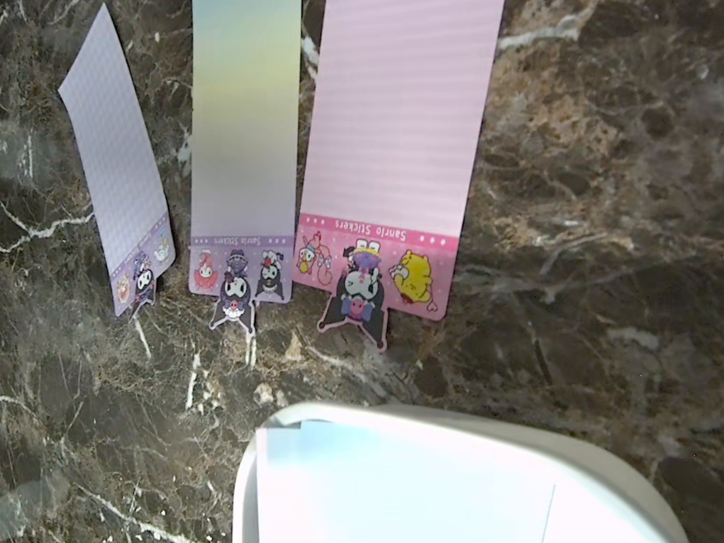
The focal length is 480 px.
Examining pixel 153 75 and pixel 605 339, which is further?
pixel 153 75

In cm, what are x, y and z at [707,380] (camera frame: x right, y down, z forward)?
(11.2, 3.3, 15.5)

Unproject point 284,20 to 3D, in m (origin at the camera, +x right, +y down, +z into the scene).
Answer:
(-0.042, -0.125, 0.272)

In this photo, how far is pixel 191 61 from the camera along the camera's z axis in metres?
0.32

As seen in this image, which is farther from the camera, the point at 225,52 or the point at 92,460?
the point at 92,460

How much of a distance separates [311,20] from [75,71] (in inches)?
10.46

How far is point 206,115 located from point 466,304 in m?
0.21

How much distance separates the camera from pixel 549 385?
183 millimetres

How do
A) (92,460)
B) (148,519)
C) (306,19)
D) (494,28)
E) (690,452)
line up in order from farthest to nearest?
(92,460), (148,519), (306,19), (494,28), (690,452)

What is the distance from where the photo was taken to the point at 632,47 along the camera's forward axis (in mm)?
173

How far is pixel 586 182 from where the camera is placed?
18.0 cm

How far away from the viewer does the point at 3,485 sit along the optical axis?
0.53 meters

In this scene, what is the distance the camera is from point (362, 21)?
0.792 ft

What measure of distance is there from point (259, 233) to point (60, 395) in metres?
0.31

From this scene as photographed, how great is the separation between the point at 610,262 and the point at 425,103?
0.10 metres

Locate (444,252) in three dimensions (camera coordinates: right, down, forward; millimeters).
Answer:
(36, -7, 211)

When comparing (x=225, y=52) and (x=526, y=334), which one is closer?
(x=526, y=334)

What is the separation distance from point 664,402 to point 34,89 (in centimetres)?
56.1

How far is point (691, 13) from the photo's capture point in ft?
0.54

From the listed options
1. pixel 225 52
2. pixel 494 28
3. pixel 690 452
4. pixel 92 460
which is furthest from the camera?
pixel 92 460

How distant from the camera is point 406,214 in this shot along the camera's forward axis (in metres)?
0.22

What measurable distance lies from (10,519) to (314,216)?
553mm

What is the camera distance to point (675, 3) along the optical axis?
0.17 metres
